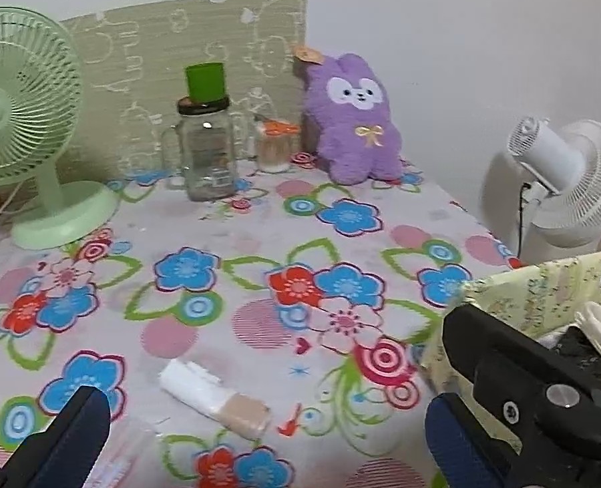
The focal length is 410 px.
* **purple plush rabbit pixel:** <354, 117>
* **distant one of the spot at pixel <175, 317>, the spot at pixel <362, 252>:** spot at pixel <362, 252>
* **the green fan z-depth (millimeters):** 338
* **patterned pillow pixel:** Not in the image
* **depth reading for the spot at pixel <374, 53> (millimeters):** 660
